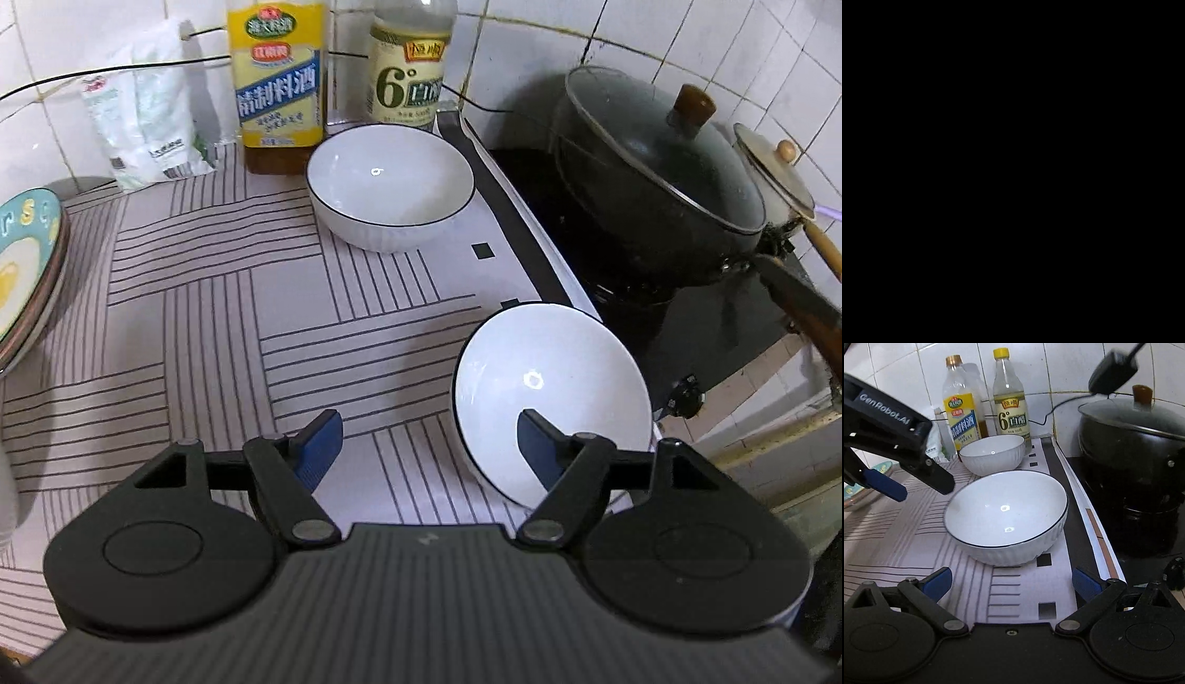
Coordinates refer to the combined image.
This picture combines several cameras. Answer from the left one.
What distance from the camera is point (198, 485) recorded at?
6.7 centimetres

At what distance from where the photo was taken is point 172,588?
39mm

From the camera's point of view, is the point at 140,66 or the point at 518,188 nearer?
the point at 140,66

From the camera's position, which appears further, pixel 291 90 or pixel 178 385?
pixel 291 90

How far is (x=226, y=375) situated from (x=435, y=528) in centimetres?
20.9

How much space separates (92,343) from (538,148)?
1.771 ft

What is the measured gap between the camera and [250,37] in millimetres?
203

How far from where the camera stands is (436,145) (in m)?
0.28

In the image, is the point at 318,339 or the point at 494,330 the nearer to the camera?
the point at 494,330

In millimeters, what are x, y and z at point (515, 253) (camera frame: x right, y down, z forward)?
(74, -58, 313)

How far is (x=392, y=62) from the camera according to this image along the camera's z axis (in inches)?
9.97

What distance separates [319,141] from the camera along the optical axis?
30.0 cm

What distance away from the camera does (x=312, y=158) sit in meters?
0.25

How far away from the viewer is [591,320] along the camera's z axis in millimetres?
214

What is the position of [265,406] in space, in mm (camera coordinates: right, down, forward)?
(-97, 50, 221)

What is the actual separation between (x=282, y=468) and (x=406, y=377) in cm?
16.9
